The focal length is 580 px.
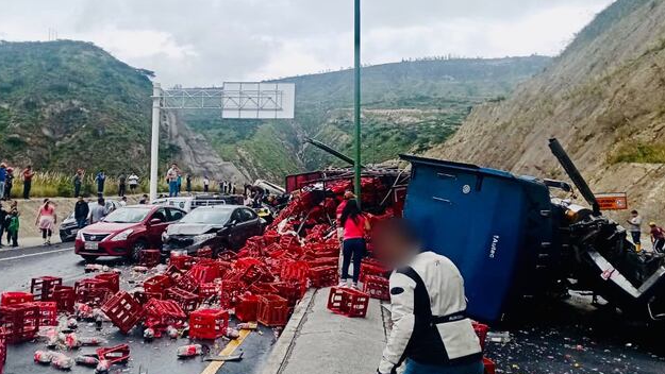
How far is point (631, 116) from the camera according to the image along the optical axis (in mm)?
26398

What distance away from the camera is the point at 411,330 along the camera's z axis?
3.52 meters

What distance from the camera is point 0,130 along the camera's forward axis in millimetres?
43104

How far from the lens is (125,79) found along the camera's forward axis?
217ft

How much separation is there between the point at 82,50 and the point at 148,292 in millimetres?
67639

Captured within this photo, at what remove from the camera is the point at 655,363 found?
24.9 feet

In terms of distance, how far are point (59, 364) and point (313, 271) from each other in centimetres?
490

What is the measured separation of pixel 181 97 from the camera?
37.4 metres

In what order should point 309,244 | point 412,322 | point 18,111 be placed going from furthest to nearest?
point 18,111 > point 309,244 > point 412,322

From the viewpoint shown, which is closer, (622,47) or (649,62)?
(649,62)

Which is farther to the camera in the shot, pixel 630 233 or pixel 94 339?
pixel 630 233

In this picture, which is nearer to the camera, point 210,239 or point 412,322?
point 412,322

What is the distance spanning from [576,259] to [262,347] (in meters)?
5.26

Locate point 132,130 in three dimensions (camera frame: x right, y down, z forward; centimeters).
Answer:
(-1909, -543, 5400)

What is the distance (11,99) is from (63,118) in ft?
14.7

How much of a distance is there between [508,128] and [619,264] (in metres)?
32.5

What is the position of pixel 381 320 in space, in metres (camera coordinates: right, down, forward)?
(0.67, 1.86, 8.09)

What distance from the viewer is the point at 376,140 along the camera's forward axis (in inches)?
2935

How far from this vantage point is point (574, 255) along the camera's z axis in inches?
370

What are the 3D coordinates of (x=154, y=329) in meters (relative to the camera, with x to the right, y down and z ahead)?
(-2.37, 1.91, 7.58)

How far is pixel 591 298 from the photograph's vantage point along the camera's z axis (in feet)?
41.3

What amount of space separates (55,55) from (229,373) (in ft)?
217

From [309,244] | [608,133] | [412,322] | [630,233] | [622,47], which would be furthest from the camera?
[622,47]
